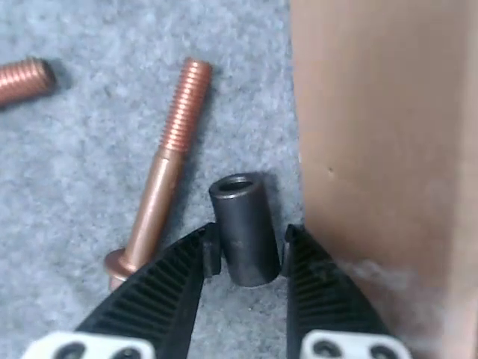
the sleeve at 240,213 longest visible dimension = 1.4 in
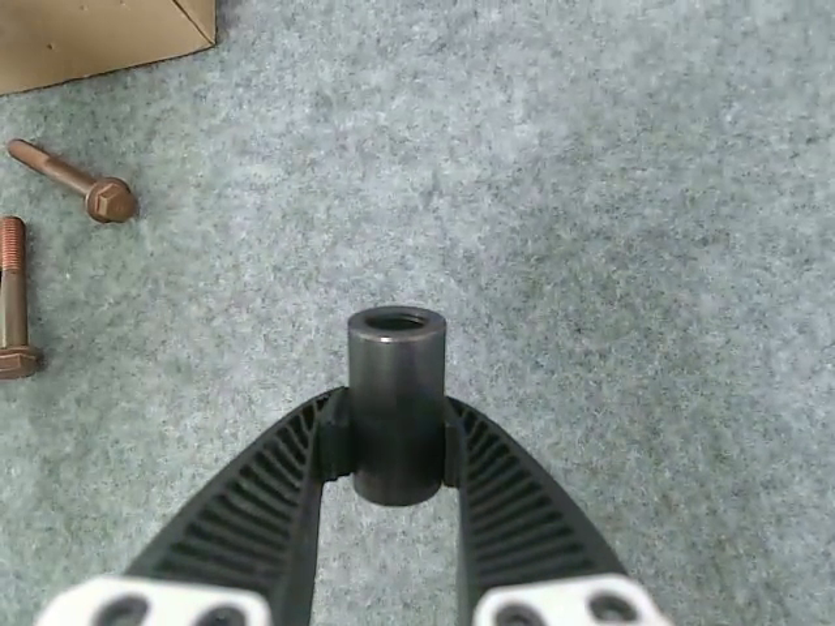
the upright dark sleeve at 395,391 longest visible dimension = 1.7 in
